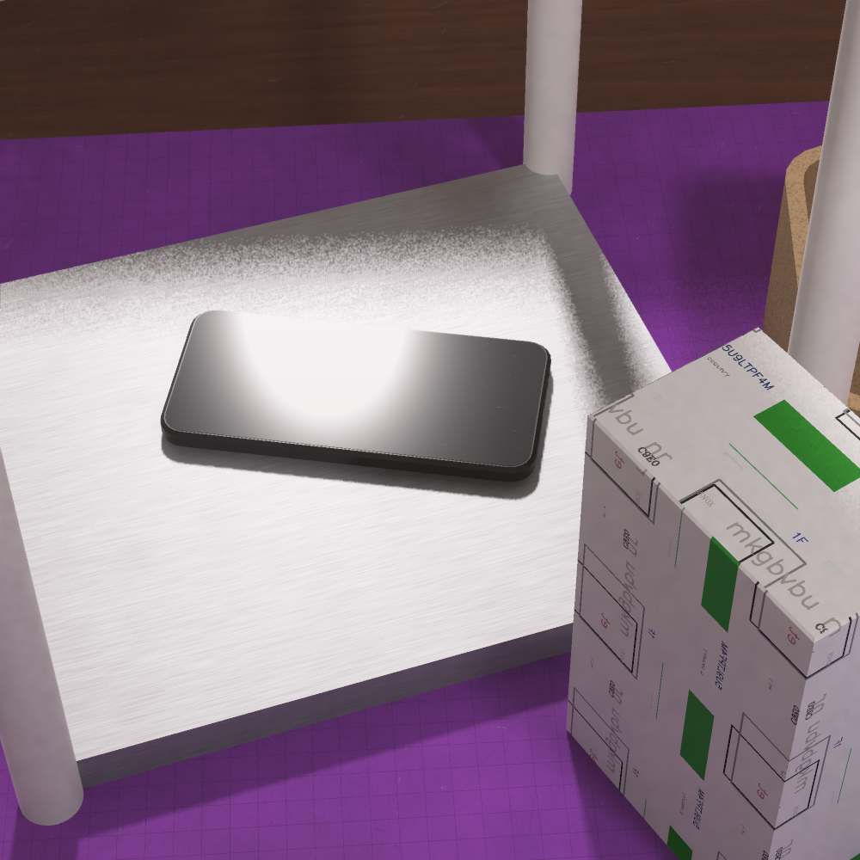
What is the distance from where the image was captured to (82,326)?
0.821 meters

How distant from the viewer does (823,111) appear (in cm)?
93.3

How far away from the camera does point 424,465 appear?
2.502ft

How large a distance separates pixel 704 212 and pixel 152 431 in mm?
263

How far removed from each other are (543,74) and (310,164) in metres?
0.124

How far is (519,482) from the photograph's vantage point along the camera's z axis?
2.506 ft

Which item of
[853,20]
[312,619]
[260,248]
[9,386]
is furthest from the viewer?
[260,248]

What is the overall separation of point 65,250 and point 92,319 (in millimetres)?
64

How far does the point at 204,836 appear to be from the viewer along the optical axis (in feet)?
2.242

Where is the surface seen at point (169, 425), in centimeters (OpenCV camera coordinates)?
(-9.7, -0.2, 77.4)

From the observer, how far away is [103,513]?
2.479 ft

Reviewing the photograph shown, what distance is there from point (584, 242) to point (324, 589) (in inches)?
8.09

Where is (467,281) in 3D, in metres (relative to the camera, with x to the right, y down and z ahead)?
(0.015, -0.060, 0.836)

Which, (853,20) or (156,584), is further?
(156,584)

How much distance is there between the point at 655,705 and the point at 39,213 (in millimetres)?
389

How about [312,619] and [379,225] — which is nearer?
[312,619]

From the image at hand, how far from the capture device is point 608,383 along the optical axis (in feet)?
2.616

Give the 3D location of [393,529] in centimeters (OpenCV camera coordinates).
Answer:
(-1.3, 3.6, 74.9)

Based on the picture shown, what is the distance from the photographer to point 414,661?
0.710 meters

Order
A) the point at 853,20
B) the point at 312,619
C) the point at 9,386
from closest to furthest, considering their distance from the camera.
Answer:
1. the point at 853,20
2. the point at 312,619
3. the point at 9,386

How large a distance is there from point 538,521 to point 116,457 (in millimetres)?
159

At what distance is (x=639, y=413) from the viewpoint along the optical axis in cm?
59.3

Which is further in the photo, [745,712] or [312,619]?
[312,619]
